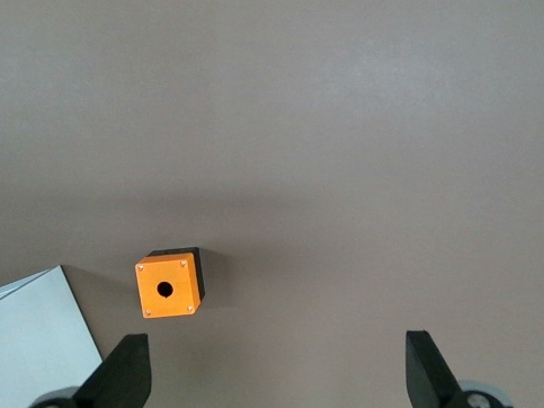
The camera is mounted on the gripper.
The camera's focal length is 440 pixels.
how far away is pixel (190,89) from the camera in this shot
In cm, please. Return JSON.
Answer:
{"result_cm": 61.9}
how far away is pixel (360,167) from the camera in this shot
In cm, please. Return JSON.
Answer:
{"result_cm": 61.6}
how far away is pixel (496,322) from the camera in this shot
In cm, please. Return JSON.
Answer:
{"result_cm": 64.0}
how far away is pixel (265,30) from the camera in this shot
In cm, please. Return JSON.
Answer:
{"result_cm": 59.3}
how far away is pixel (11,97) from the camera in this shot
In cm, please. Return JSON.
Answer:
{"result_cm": 64.7}
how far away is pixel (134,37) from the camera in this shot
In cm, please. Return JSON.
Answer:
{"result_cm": 61.3}
